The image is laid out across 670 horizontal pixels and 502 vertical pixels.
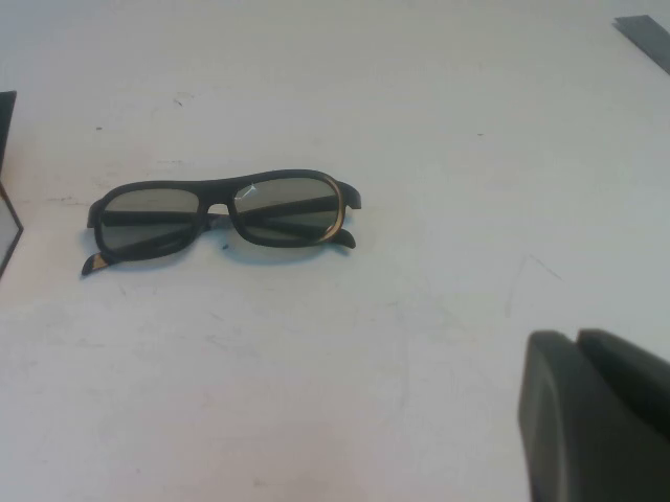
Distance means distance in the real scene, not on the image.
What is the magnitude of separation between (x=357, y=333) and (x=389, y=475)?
2.92 inches

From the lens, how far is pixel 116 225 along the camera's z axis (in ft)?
1.16

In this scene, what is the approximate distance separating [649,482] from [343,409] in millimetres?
204

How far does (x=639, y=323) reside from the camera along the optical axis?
301mm

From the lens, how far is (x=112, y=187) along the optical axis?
405 millimetres

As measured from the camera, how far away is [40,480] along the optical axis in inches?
10.08

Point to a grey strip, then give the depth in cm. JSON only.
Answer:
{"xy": [644, 31], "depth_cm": 53.9}

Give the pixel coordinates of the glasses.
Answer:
(225, 219)

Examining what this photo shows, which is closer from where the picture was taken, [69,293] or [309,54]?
[69,293]

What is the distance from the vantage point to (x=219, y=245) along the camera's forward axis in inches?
14.04

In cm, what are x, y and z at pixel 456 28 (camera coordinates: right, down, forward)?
(10.8, -20.5, 55.6)

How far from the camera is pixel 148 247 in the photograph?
35.1 centimetres

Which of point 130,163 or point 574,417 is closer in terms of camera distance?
point 574,417

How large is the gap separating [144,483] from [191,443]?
0.02 meters

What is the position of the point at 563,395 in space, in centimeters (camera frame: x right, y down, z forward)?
(3.4, 1.9, 9.4)

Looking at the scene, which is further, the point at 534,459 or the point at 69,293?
the point at 69,293

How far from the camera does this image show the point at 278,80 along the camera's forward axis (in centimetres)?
50.2

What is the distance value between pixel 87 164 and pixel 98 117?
6.3 centimetres

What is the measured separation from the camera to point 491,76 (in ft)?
1.60
